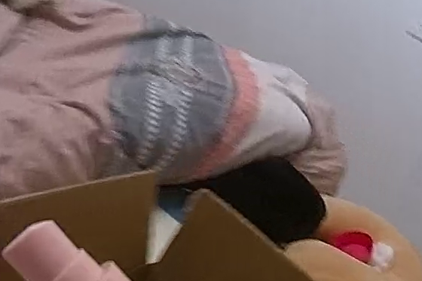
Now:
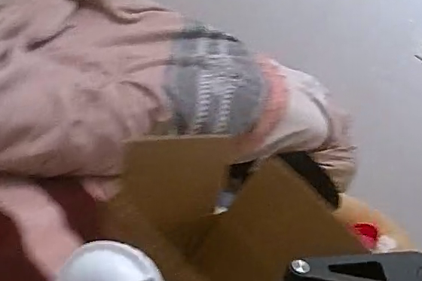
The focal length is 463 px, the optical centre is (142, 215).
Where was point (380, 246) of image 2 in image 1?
[375, 259]
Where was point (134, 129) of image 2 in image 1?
[73, 157]
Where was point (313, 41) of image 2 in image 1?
[299, 26]
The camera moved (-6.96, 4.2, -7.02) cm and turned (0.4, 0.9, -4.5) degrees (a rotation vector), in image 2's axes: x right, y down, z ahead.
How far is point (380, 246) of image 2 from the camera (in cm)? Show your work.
Match in image 1: (375, 259)
Lens distortion: too large to triangulate
Depth ~ 70.4 cm
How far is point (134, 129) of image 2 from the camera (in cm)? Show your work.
Match in image 1: (73, 157)
Lens distortion: small
With the camera's turn undone = (73, 157) rotated by (-0.4, -0.9, 4.5) degrees = (70, 155)
Shift in x = 70 - 134 = -64 px
Pixels from centre = 70 - 142 = -72 px
Depth = (focal length * move right - pixels from centre * move ahead) / shift = (463 * (-6.96) - (-72) * (-7.02)) / (-64) = (-3222.48 - 505.44) / (-64) = -3727.92 / (-64) = 58.2 cm
